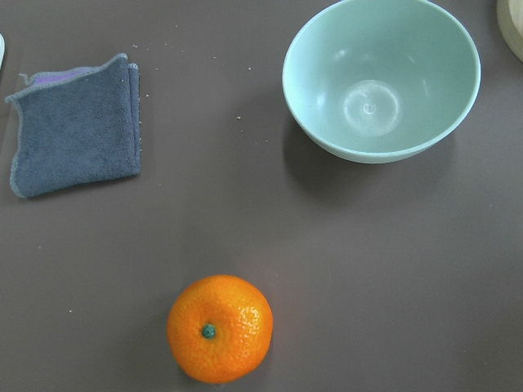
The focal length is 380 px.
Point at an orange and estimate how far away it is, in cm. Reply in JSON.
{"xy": [219, 329], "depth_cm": 23.8}
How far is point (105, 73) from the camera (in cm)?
37.0
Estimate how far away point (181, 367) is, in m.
0.245
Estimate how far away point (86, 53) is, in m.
0.398
